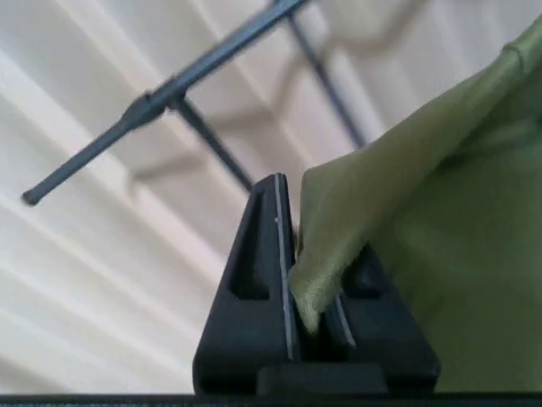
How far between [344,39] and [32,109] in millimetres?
518

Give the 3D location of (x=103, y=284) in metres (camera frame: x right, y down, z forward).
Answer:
(-0.409, 0.196, 0.887)

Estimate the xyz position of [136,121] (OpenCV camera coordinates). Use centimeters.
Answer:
(-16.9, -10.2, 45.5)

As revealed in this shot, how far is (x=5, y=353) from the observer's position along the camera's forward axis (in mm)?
1012

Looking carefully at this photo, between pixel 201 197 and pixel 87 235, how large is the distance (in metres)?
0.26

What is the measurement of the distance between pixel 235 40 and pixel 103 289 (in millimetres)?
740

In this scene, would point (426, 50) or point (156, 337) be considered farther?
point (156, 337)

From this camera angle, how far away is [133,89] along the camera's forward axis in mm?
610

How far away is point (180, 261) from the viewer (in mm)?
920

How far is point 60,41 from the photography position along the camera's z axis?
0.54 meters

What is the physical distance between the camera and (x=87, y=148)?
0.49m

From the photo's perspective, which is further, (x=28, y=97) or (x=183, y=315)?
(x=183, y=315)

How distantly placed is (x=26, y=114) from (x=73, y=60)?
0.501ft

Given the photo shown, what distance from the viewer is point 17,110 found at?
2.028 feet

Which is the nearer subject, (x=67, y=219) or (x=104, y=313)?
(x=67, y=219)

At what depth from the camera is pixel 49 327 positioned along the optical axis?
0.98 m

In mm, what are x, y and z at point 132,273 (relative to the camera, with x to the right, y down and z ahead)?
(-324, 162, 853)

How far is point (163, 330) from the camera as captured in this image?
3.342 feet

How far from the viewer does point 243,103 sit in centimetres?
65.0

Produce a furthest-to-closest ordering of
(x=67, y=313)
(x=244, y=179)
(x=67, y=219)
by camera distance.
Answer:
1. (x=67, y=313)
2. (x=67, y=219)
3. (x=244, y=179)

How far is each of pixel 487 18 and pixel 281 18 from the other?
37.6 cm

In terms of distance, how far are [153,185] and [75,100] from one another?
196 mm

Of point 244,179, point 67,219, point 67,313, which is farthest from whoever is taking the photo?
point 67,313
